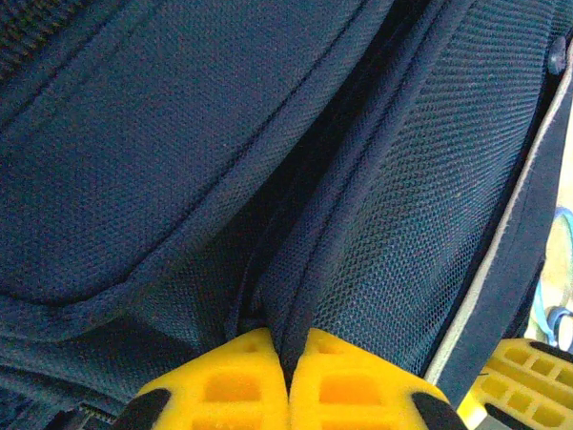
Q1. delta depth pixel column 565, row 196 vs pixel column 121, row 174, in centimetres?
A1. 39.9 centimetres

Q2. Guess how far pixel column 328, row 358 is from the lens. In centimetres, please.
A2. 7.5 centimetres

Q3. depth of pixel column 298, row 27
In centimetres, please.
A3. 8.3 centimetres

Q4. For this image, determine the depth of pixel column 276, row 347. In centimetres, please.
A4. 8.1 centimetres

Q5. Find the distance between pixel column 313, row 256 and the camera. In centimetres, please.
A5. 8.0 centimetres

